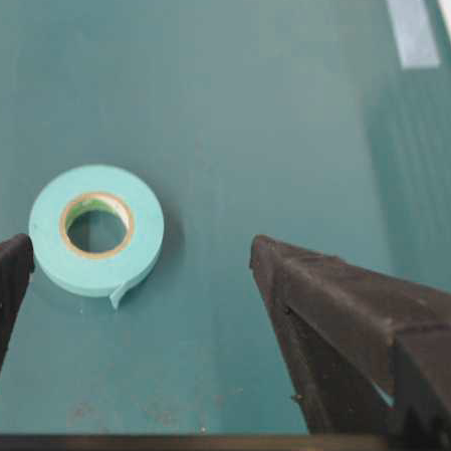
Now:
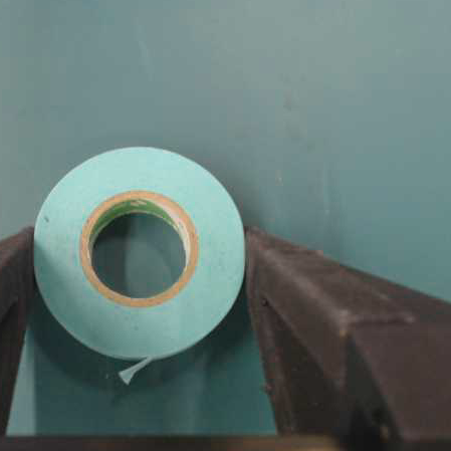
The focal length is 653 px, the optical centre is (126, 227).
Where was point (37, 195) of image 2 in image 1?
[32, 199]
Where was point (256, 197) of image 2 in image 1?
[173, 198]
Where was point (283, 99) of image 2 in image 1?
[190, 139]
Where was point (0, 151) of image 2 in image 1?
[8, 173]
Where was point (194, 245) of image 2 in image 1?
[129, 220]
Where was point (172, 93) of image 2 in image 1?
[119, 137]
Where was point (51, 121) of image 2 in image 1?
[42, 154]
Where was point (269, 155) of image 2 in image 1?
[181, 173]
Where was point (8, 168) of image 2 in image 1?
[14, 183]
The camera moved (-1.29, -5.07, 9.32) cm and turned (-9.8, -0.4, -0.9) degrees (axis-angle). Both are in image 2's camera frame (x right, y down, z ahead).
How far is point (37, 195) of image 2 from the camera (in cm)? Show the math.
Match in image 1: (32, 199)
Lens distortion: small
With the camera's turn undone = (32, 199) rotated by (9.8, 0.4, 0.9) degrees = (36, 84)
Parallax in y = 84 − 195 = -111 px
Pixels from centre = 84 − 227 = -143 px
Depth = (focal length × move down − pixels from centre × move ahead) / parallax = (653 × (-5.07) − (-143) × 9.32) / (-111) = (-3310.71 − (-1332.76)) / (-111) = -1977.95 / (-111) = 17.8 cm
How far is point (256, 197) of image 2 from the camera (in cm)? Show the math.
Match in image 1: (173, 198)
Lens distortion: small
With the camera's turn undone = (173, 198) rotated by (9.8, 0.4, 0.9) degrees = (180, 85)
Parallax in y = 85 − 197 = -112 px
Pixels from centre = 85 − 227 = -142 px
Depth = (focal length × move down − pixels from centre × move ahead) / parallax = (653 × (-5.07) − (-142) × 9.32) / (-112) = (-3310.71 − (-1323.44)) / (-112) = -1987.27 / (-112) = 17.7 cm
